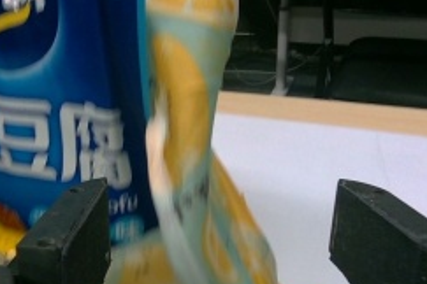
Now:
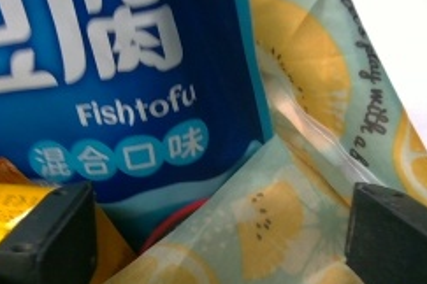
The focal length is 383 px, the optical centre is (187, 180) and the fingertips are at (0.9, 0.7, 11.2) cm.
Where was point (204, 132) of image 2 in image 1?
[141, 224]
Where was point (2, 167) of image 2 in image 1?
[12, 216]
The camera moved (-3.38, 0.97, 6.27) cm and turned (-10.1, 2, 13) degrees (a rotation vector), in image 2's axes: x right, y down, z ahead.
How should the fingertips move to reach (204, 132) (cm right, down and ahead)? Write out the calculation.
Same point in image 1: (141, 224)
Lens distortion: small
Without the rotation = (141, 224) rotated by (10.1, -2, -13) degrees = (131, 168)
Parallax in x = 131 - 204 = -73 px
Pixels from centre = 131 - 187 = -56 px
Depth = (focal length * move right - pixels from centre * move ahead) / parallax = (383 * (-3.38) - (-56) * 6.27) / (-73) = (-1294.54 - (-351.12)) / (-73) = -943.42 / (-73) = 12.9 cm
Right of the camera = (x - centre x) * depth / focal length = (204 - 187) * 12.9 / 383 = 0.6 cm
Down from the camera = (y - centre y) * depth / focal length = (132 - 180) * 12.9 / 383 = -1.6 cm
Offset = (right, down, depth) - fingertips = (0.6, -1.6, 12.9) - (0.9, 0.7, 11.2) = (-0.3, -2.3, 1.7) cm
Between the fingers? no
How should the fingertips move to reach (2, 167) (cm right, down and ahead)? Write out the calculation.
Same point in image 1: (12, 216)
Lens distortion: small, but the parallax is too slight for a reliable depth
Depth: about 13.3 cm
Right of the camera = (x - centre x) * depth / focal length = (2 - 187) * 13.3 / 383 = -6.4 cm
Down from the camera = (y - centre y) * depth / focal length = (167 - 180) * 13.3 / 383 = -0.5 cm
Offset = (right, down, depth) - fingertips = (-6.4, -0.5, 13.3) - (0.9, 0.7, 11.2) = (-7.3, -1.2, 2.1) cm
Between the fingers? no
